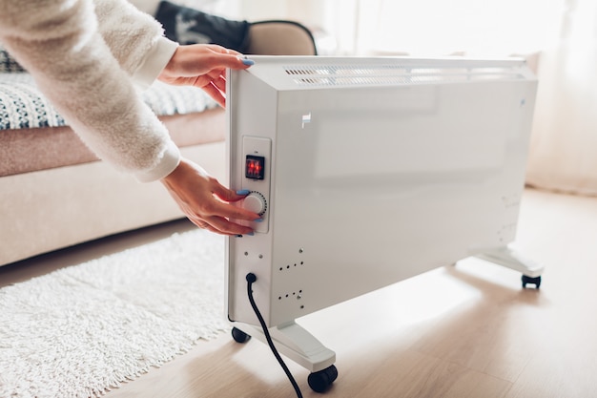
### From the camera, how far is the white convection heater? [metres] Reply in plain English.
The distance from the camera to the white convection heater comes out to 1.6 meters.

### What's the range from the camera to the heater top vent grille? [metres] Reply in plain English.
The camera depth at the heater top vent grille is 1.7 meters.

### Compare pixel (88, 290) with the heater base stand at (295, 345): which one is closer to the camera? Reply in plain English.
Looking at pixel (88, 290) and the heater base stand at (295, 345), the camera sits closer to the heater base stand at (295, 345).

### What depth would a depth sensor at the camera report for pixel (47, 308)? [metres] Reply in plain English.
Pixel (47, 308) has a depth from the camera of 1.8 meters.

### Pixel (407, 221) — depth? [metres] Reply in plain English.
The image puts pixel (407, 221) at a depth of 1.8 meters.

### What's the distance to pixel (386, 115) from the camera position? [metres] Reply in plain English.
From the lens, pixel (386, 115) is about 1.6 meters away.

